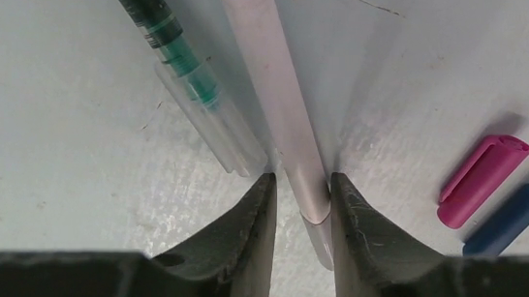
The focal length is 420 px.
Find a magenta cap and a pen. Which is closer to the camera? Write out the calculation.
Magenta cap: pixel (501, 152), depth ≈ 14.4 cm
Pen: pixel (187, 76), depth ≈ 11.7 cm
Depths: 11.7 < 14.4
Closer: pen
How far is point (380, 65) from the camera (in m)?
0.130
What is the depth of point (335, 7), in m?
0.118
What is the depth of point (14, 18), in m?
0.111
